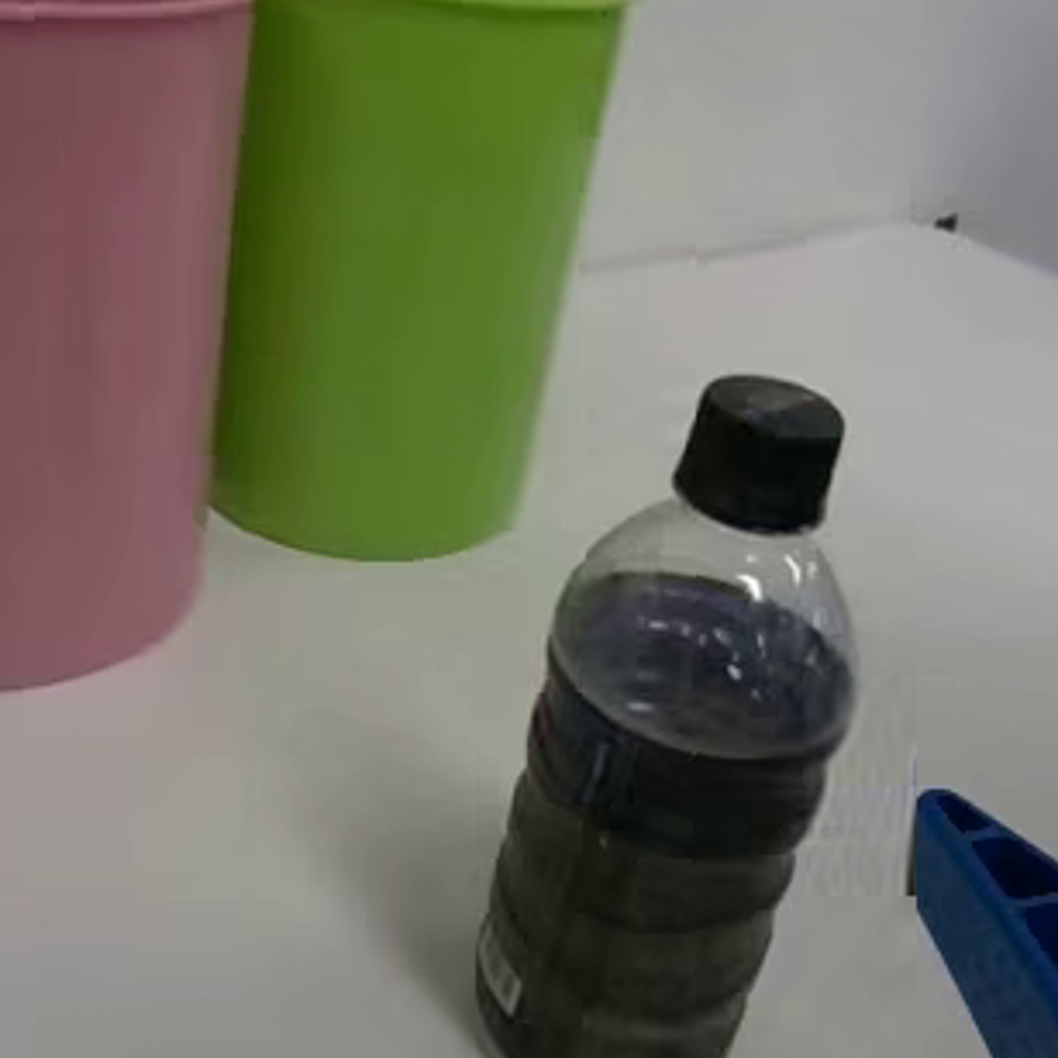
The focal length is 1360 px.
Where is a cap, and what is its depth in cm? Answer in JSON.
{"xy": [763, 446], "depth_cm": 26.6}
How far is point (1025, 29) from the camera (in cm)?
100.4
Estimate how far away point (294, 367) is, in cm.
50.9
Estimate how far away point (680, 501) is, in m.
0.286
